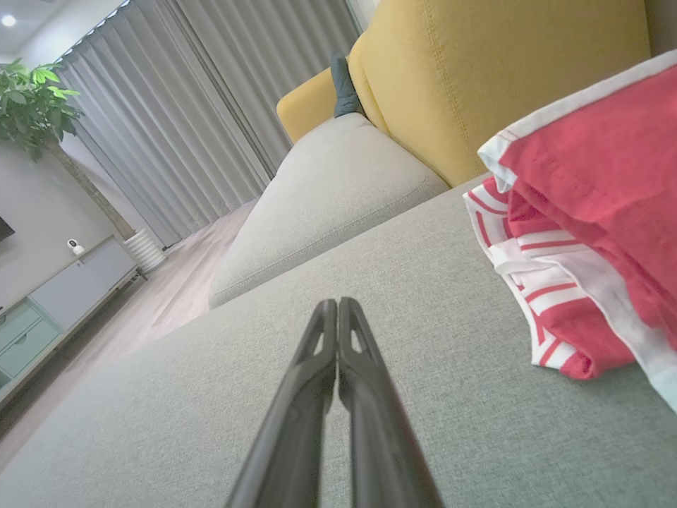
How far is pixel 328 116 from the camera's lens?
9.060 ft

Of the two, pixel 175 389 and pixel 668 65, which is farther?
pixel 175 389

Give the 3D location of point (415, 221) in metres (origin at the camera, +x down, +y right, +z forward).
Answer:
(-0.037, 0.089, 0.409)

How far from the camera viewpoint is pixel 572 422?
0.505 ft

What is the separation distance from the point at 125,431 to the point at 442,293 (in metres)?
0.34

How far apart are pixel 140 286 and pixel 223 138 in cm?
175.3

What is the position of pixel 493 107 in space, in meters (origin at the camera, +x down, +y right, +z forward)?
(-0.215, 0.227, 0.526)

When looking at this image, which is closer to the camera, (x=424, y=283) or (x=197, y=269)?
(x=424, y=283)

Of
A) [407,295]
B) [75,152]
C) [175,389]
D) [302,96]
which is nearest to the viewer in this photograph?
[407,295]

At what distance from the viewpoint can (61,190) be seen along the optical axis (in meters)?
3.14

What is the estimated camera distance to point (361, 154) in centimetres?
99.4

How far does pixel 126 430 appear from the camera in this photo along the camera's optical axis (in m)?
0.33

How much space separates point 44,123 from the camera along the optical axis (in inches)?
113.88

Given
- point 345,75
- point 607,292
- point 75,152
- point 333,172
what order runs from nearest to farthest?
point 607,292 → point 333,172 → point 345,75 → point 75,152

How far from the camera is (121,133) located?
369.5 cm

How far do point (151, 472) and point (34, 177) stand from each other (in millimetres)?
3723

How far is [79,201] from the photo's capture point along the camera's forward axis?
3.27 m

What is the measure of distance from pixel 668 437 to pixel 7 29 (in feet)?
14.87

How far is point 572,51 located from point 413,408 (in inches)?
21.60

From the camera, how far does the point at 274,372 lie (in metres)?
0.29

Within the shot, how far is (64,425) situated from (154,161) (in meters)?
3.96

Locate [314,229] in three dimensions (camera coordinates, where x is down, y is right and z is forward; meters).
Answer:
(-0.048, -0.047, 0.689)

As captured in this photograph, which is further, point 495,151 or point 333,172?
point 333,172
